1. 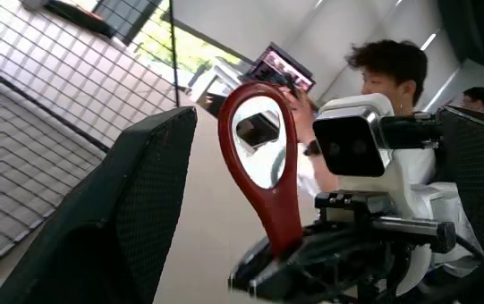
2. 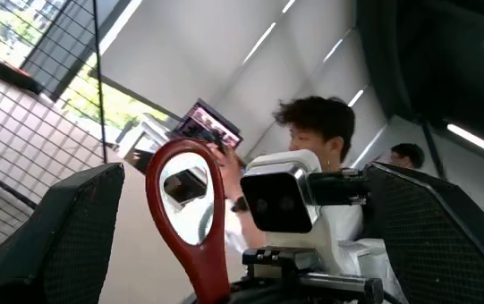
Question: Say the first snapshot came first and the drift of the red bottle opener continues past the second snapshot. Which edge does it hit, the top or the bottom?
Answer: the bottom

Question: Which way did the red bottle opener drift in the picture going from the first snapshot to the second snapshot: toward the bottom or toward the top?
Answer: toward the bottom

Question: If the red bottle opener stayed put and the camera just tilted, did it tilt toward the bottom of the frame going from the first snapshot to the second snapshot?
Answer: no

